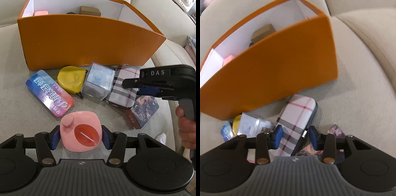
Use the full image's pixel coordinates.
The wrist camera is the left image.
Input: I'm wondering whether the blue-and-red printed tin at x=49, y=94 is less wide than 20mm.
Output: No.
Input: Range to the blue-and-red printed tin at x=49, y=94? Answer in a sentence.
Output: It's 178mm away.
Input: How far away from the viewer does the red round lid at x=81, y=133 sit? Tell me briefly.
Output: Estimated at 122mm.
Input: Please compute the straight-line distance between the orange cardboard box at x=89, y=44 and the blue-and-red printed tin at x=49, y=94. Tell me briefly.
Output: Best guess: 106mm.
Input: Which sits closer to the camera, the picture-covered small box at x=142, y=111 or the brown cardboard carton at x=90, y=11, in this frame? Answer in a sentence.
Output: Pretty sure it's the picture-covered small box.
